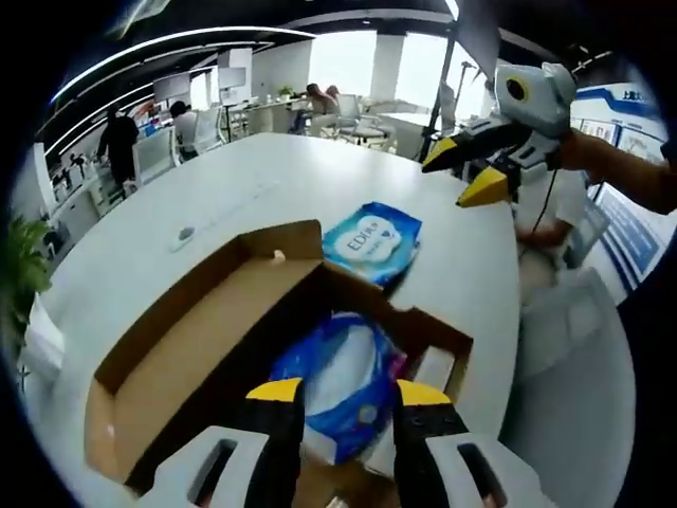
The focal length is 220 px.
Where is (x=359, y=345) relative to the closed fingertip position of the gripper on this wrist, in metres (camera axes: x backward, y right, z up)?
(-0.069, 0.010, -0.009)

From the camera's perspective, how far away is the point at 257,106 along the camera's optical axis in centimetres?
246.3

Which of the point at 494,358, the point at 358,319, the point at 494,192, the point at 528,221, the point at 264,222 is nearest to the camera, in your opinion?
the point at 494,192

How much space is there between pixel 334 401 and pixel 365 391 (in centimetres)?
2.7

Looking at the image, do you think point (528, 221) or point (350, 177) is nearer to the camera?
point (350, 177)

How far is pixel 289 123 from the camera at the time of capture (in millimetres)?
2885

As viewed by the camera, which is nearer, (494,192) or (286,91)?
(494,192)

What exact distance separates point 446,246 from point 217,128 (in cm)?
266.0

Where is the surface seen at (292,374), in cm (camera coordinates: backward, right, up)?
(-16.8, -4.7, -7.8)

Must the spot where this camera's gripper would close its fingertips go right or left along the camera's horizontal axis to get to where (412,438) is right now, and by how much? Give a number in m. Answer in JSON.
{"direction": "right", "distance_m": 0.024}

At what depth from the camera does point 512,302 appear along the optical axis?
312 millimetres

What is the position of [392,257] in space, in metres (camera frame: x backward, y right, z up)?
(-0.304, 0.059, 0.028)

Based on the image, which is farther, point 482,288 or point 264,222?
point 264,222

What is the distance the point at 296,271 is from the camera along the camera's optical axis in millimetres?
205

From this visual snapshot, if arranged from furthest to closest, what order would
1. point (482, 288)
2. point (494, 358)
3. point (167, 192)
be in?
point (167, 192) > point (482, 288) > point (494, 358)

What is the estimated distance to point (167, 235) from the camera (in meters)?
0.35

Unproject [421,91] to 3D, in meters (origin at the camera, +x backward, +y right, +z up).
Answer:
(-2.766, 1.254, 3.289)

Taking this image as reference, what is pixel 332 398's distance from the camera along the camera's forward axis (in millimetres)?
164

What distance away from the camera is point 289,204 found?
16.98 inches

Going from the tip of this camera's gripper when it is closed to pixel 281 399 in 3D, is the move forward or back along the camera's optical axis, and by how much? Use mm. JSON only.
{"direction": "back", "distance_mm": 49}

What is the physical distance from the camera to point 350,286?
0.20 meters

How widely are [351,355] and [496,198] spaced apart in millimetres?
185

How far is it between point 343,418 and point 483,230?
490 mm

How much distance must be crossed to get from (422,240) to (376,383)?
0.957 feet

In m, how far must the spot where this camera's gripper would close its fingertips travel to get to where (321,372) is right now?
0.06

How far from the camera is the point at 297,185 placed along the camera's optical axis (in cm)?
49.1

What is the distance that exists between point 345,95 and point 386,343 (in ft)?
9.59
